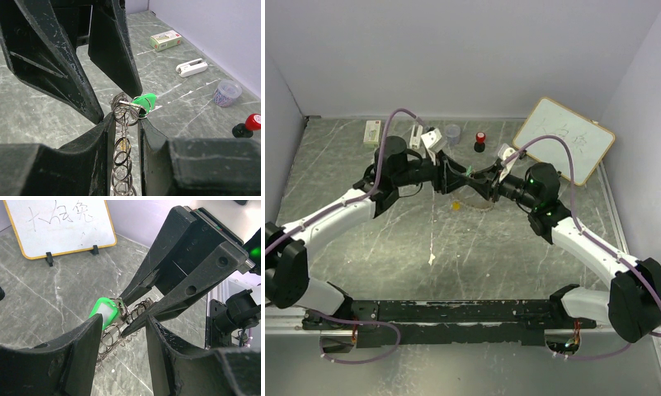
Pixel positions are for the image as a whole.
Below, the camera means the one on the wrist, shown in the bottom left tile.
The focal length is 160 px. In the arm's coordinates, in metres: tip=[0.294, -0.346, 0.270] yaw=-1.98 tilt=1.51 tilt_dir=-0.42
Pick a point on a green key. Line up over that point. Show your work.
Green key: pixel (104, 312)
Where the gripper would land: (129, 324)
Gap right in the picture ≈ -0.027 m
Gap up in the picture ≈ 0.006 m
Picture right, in the arm's axes = (cos(yaw), sin(yaw)) = (cos(-1.98), sin(-1.98)) = (-0.398, -0.917)
Picture up, in the arm's axes = (-sin(yaw), cos(yaw)) = (0.917, -0.398)
Move = gap right × picture right + gap up × picture up = -0.027 × (-0.398, -0.917) + 0.006 × (0.917, -0.398) = (0.016, 0.022) m
New position = tip + move = (0.294, -0.346) + (0.016, 0.022) = (0.310, -0.324) m
Distance to move = √(0.016² + 0.022²) = 0.027 m
Already lined up (within 0.02 m)? 0.027 ≥ 0.02, so no
